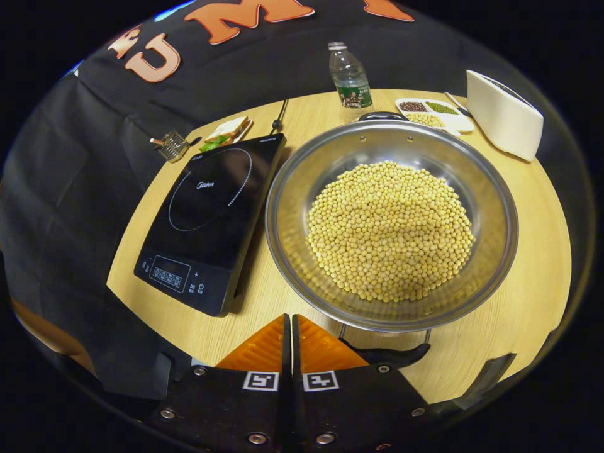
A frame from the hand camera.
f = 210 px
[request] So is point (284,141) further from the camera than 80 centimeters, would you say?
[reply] No
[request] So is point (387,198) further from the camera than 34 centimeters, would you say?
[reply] No
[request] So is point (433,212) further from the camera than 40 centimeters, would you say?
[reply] No
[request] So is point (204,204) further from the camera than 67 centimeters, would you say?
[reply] No
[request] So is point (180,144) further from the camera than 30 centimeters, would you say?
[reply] Yes
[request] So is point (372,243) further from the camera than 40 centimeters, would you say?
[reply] No
